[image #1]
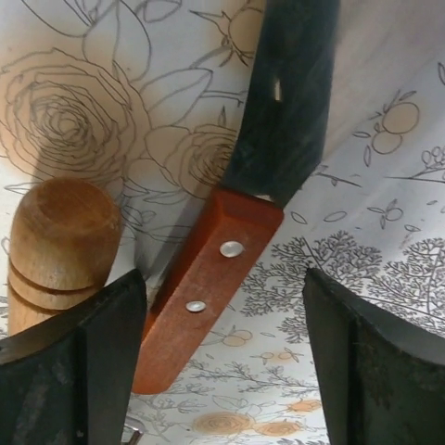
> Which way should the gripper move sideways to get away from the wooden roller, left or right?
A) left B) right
B)
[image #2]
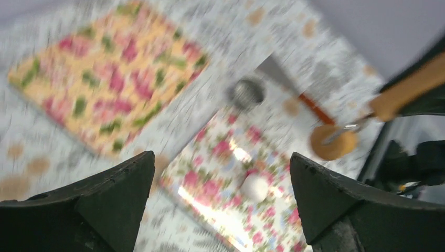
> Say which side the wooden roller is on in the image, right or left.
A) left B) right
B)
